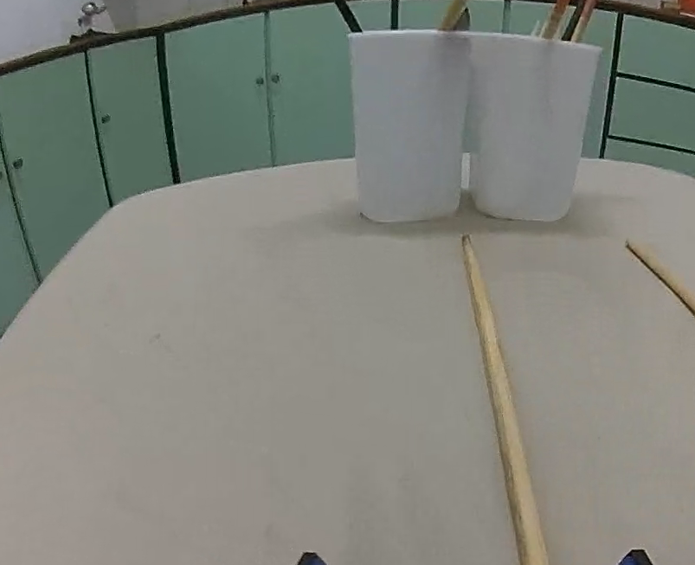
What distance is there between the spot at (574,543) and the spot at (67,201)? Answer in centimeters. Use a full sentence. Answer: The segment joining the spot at (574,543) and the spot at (67,201) has a length of 173.4 centimetres.
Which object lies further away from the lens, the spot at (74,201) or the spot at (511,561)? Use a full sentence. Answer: As for the spot at (74,201) and the spot at (511,561), the farther away is the spot at (74,201).
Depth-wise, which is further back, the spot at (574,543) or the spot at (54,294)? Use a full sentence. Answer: Of the pair the spot at (574,543) and the spot at (54,294), the one farther out is the spot at (54,294).
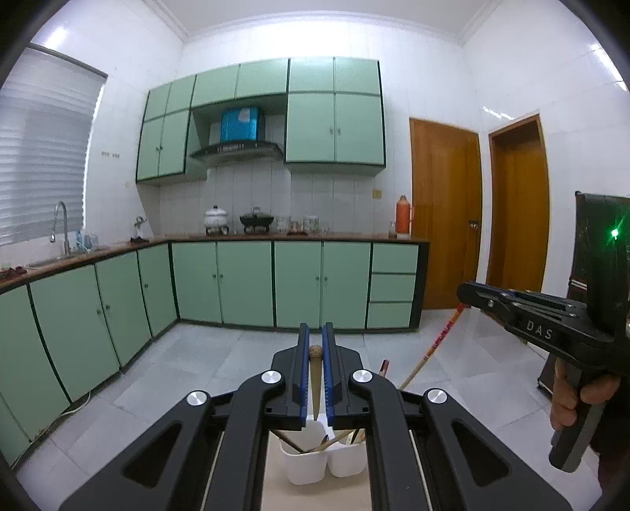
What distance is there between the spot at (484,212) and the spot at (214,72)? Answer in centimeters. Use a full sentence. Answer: The segment joining the spot at (484,212) and the spot at (214,72) has a length of 299.5 centimetres.
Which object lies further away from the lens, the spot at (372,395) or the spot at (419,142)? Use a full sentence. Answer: As for the spot at (372,395) and the spot at (419,142), the farther away is the spot at (419,142).
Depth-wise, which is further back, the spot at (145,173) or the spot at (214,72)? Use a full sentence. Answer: Of the pair the spot at (145,173) and the spot at (214,72), the one farther out is the spot at (145,173).
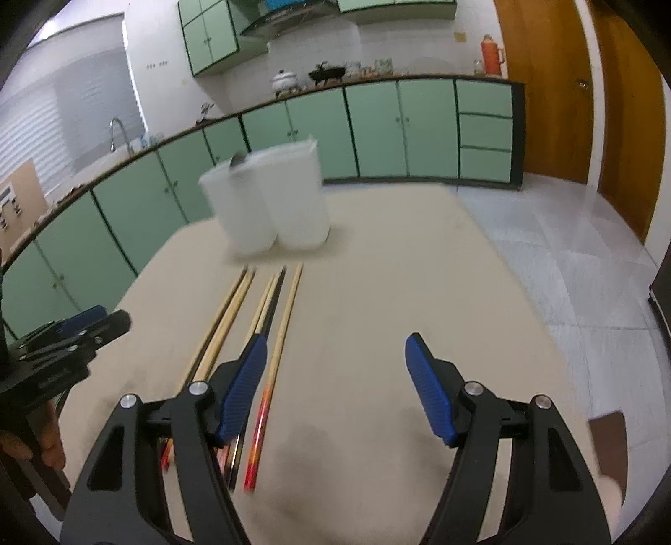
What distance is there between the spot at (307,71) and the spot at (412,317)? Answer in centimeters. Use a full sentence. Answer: The segment joining the spot at (307,71) and the spot at (412,317) has a length of 239.1 centimetres.
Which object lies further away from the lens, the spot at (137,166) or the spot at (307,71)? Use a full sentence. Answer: As for the spot at (137,166) and the spot at (307,71), the farther away is the spot at (307,71).
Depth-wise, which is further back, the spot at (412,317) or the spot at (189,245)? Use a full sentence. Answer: Of the pair the spot at (412,317) and the spot at (189,245), the one farther out is the spot at (189,245).
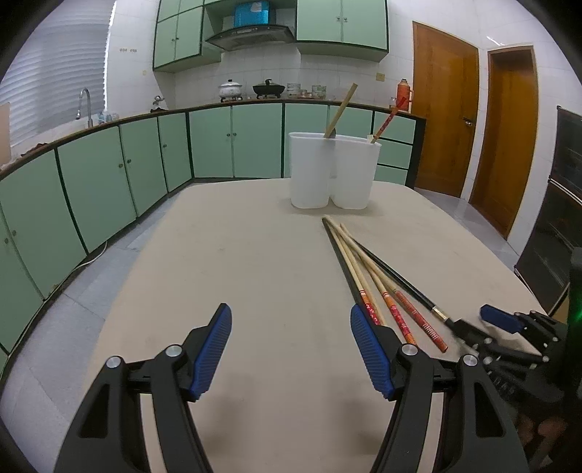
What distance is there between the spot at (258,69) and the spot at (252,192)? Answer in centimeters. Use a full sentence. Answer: The segment joining the spot at (258,69) and the spot at (252,192) has a length of 216.5 centimetres.
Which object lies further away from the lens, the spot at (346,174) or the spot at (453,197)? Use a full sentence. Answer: As for the spot at (346,174) and the spot at (453,197), the farther away is the spot at (453,197).
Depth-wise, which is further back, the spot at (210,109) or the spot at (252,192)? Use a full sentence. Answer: Of the pair the spot at (210,109) and the spot at (252,192), the one farther out is the spot at (210,109).
